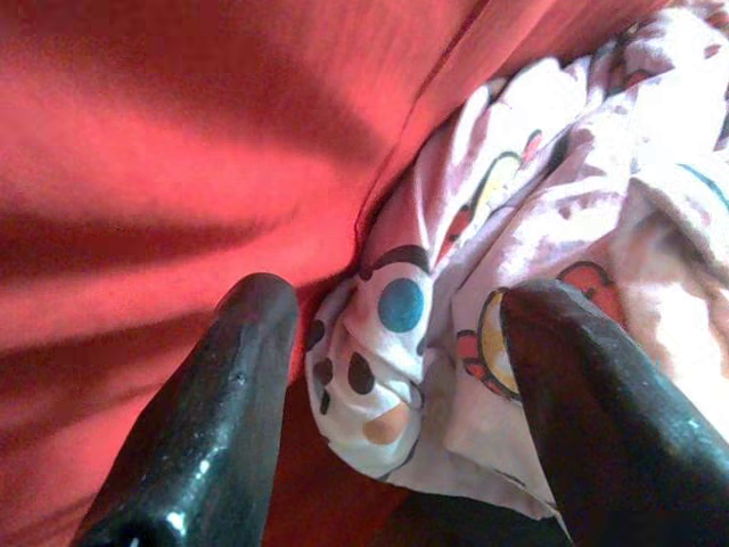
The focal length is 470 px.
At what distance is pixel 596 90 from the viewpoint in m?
0.37

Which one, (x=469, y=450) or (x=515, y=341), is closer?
(x=515, y=341)

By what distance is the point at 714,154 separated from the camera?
10.13 inches

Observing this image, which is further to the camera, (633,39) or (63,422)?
(633,39)

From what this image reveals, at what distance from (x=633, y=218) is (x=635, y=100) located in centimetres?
13.9

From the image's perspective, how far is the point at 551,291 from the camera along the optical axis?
9.1 cm

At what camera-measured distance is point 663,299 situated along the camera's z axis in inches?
9.29

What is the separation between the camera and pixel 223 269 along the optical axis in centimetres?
16.1

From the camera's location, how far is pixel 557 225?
274mm

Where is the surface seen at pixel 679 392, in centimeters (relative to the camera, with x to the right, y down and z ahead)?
(4.5, 1.7, 6.4)

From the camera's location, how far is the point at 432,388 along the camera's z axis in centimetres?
28.3

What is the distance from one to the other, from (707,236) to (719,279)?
0.079ft

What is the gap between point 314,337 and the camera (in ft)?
0.87

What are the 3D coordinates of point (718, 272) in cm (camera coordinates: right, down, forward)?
(18.7, -0.1, 23.6)

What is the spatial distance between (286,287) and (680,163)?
0.25m

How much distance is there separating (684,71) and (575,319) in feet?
1.24

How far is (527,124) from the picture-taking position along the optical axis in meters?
0.30

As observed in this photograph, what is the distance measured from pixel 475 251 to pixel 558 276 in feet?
0.16

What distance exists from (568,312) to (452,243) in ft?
0.63

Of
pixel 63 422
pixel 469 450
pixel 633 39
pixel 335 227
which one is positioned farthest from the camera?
pixel 633 39

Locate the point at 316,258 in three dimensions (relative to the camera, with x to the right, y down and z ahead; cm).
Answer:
(-2.3, -0.8, 22.5)

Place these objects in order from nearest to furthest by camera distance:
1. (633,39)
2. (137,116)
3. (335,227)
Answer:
(137,116)
(335,227)
(633,39)

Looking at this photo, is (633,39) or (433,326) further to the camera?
(633,39)
